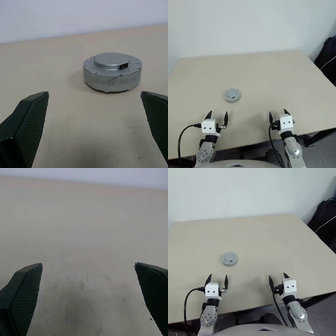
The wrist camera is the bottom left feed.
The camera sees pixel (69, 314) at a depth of 119 mm.
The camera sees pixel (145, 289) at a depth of 92 mm.
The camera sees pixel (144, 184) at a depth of 597 mm.
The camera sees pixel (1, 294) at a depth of 60 mm.
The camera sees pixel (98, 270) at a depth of 164 mm.
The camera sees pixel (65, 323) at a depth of 113 mm.
